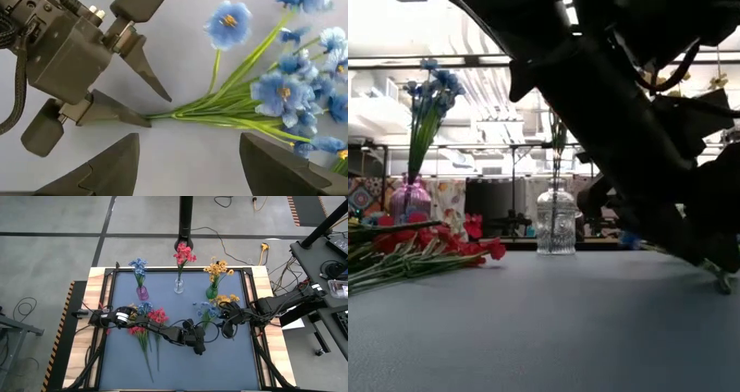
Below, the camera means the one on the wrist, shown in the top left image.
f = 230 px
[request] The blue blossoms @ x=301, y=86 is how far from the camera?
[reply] 19.3 centimetres
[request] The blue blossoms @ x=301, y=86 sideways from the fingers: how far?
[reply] right: 9.6 centimetres
